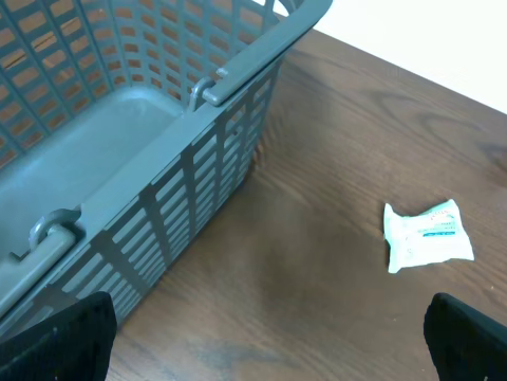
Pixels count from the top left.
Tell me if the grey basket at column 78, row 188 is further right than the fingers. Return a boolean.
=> false
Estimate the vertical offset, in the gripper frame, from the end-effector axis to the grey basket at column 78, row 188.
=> down: 11.1cm
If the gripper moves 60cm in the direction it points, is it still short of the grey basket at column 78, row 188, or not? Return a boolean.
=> false
